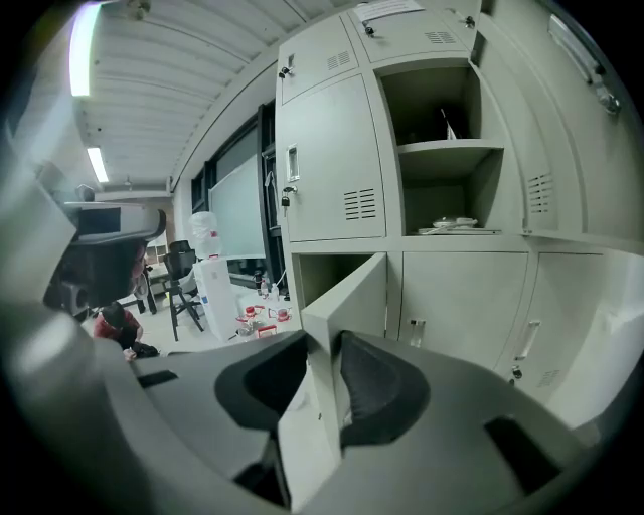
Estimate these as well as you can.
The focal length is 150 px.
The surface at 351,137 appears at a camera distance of 28.1 centimetres.
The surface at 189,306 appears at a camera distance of 139.7 centimetres.
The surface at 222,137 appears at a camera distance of 167.1 centimetres.
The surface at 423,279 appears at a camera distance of 26.8 centimetres.
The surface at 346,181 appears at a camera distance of 30.9 centimetres.
